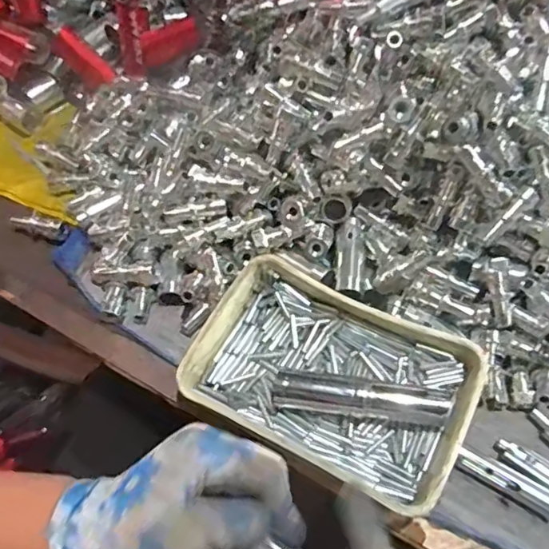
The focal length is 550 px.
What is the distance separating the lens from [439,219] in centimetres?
44.5

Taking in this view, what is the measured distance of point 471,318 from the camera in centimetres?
43.5

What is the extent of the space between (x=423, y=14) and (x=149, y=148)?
10.48 inches

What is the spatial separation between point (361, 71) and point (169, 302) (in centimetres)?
25.3

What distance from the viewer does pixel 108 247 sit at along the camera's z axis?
1.573 ft

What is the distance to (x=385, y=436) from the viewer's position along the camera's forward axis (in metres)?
0.403

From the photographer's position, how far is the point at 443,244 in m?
0.454

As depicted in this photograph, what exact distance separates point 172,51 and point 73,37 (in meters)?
0.100

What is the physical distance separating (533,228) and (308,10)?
0.277m

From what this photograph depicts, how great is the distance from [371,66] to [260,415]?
30.0 cm

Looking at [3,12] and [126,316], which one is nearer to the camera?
[126,316]

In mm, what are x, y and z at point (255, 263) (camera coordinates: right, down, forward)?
(-15, -9, 451)

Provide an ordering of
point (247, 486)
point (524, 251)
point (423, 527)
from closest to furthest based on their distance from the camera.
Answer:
1. point (247, 486)
2. point (423, 527)
3. point (524, 251)

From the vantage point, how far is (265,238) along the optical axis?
17.70 inches

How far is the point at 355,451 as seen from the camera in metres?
0.400

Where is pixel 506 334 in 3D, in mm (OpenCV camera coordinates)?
(181, 47, 421)

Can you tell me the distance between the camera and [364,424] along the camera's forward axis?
407mm

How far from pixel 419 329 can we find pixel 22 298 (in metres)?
0.350

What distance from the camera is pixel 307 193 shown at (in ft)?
1.486

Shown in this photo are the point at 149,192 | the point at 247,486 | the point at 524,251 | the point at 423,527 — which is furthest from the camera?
the point at 149,192

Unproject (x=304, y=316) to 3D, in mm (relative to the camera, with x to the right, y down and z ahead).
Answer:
(25, 35, 450)

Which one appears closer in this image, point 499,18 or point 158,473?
point 158,473
